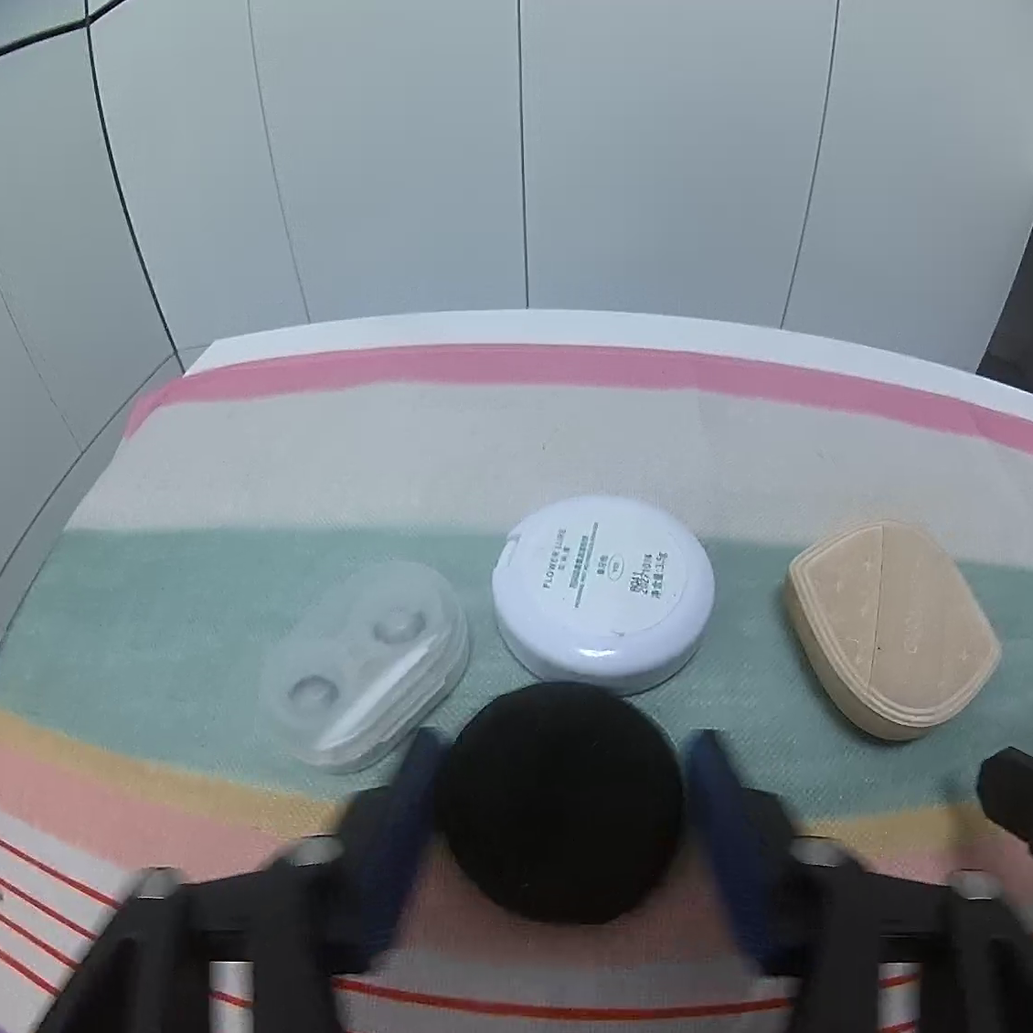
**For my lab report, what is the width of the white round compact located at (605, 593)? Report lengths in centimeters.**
The white round compact located at (605, 593): about 5.2 cm.

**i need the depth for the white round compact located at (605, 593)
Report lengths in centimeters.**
About 12.4 cm.

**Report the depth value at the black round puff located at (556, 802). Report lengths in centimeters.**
About 10.3 cm.

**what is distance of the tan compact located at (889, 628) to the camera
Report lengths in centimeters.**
12.1 cm or so.

